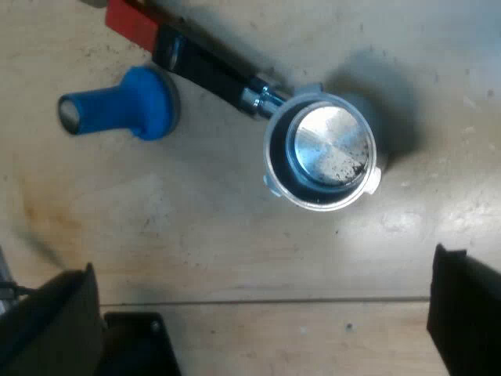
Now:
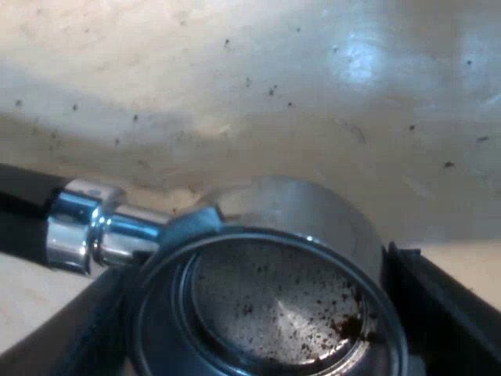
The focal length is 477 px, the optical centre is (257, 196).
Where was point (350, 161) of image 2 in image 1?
[428, 89]
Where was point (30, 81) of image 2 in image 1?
[244, 53]
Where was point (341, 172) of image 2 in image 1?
[422, 97]
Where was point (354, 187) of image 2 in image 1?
[430, 106]
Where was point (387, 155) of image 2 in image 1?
[451, 84]
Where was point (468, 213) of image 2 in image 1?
out of view
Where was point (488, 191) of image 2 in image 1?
out of view
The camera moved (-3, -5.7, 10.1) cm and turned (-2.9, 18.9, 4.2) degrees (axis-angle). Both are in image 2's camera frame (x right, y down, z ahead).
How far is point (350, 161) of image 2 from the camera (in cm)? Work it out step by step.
In image 1: (428, 89)
Lens distortion: small
Corrected for the turn = (428, 89) rotated by (2.9, -18.9, -4.2) degrees = (256, 64)
Shift in y = 64 − 161 = -97 px
Pixels from centre = 64 − 196 = -132 px
Depth = (focal length × move down − pixels from centre × move ahead) ÷ shift = (477 × (-5.7) − (-132) × 10.1) ÷ (-97) = (-2718.9 − (-1333.2)) ÷ (-97) = -1385.7 ÷ (-97) = 14.3 cm
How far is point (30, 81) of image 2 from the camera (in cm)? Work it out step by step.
In image 1: (244, 53)
Lens distortion: small
Corrected for the turn = (244, 53) rotated by (2.9, -18.9, -4.2) degrees = (65, 22)
Shift in y = 22 − 81 = -59 px
Pixels from centre = 22 − 196 = -174 px
Depth = (focal length × move down − pixels from centre × move ahead) ÷ shift = (477 × (-5.7) − (-174) × 10.1) ÷ (-59) = (-2718.9 − (-1757.4)) ÷ (-59) = -961.5 ÷ (-59) = 16.3 cm
